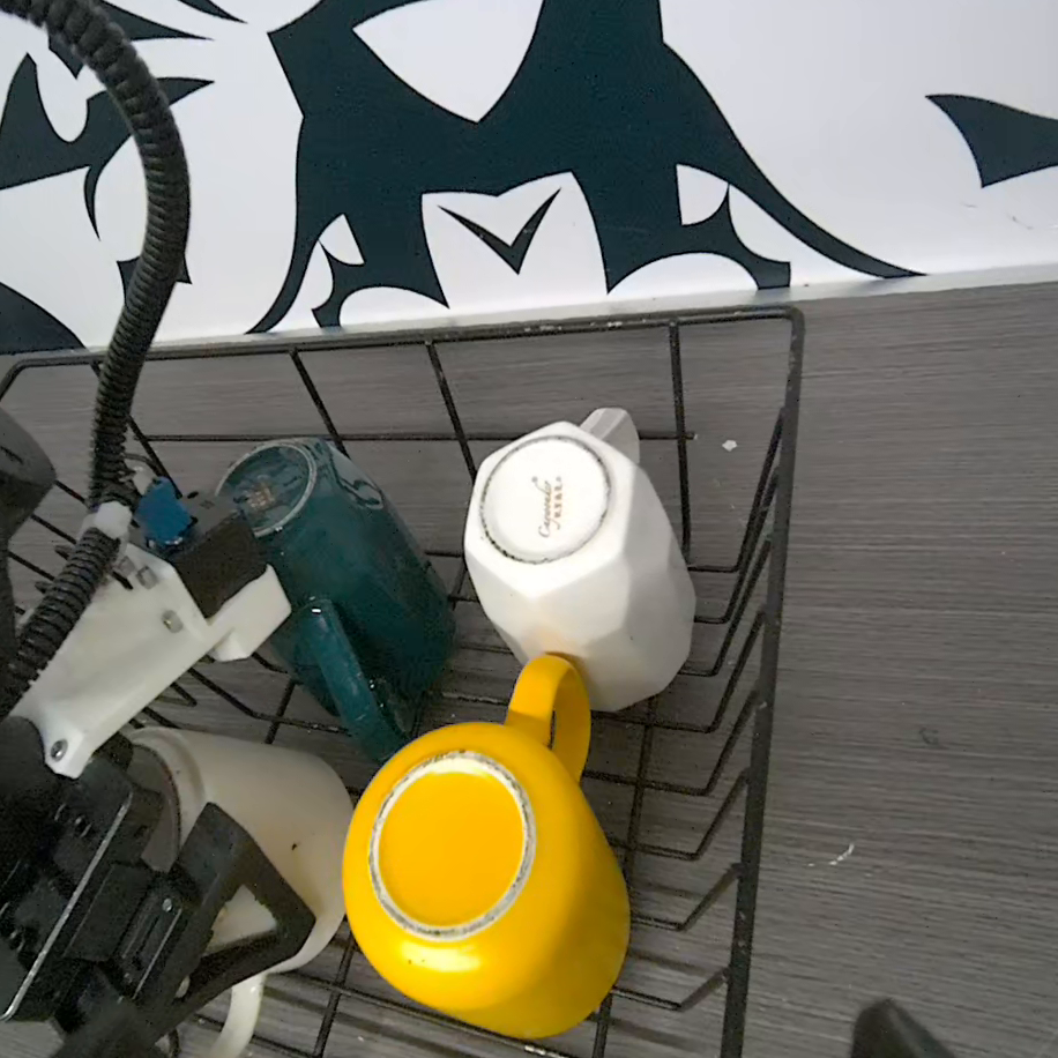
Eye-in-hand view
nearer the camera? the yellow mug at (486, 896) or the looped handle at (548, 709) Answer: yellow mug
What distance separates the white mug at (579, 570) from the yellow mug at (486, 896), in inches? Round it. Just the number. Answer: 4
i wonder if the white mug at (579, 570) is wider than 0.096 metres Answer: No.
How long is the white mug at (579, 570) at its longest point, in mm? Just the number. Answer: 111
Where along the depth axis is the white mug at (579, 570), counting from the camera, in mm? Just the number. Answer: 255
